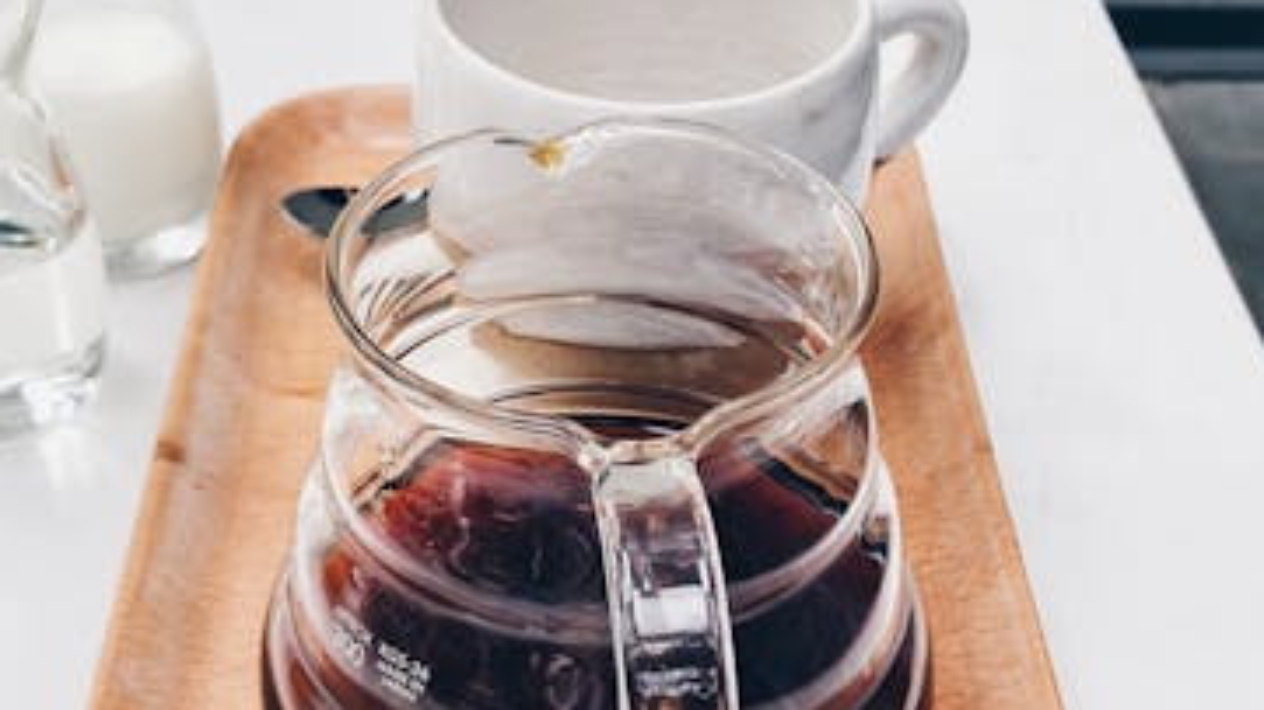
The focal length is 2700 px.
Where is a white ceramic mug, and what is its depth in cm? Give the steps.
Pixel: (681, 33)
Endpoints: (428, 12), (961, 61)
Size in the image = sqrt((961 - 428)^2 + (61 - 12)^2) = 535 px
Physical size: about 11.4 cm
Depth = focal length * physical size / size in the image = 2700 * 11.4 / 535 = 57.5 cm
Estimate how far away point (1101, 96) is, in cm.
72.9
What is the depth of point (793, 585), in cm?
47.1
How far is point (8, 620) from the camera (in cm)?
54.7
